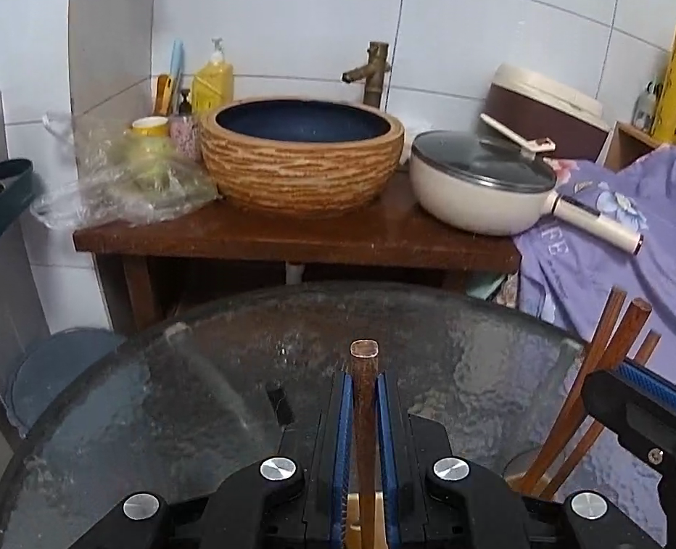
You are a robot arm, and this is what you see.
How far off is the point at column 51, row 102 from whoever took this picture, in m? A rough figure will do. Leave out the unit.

0.60

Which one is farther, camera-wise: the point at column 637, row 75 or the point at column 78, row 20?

point at column 637, row 75

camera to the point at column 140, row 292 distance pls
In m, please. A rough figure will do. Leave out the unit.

0.78

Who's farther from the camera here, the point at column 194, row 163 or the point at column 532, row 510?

point at column 194, row 163

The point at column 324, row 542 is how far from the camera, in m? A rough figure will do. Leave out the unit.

0.07

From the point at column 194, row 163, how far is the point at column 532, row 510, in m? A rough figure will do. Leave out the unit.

0.81

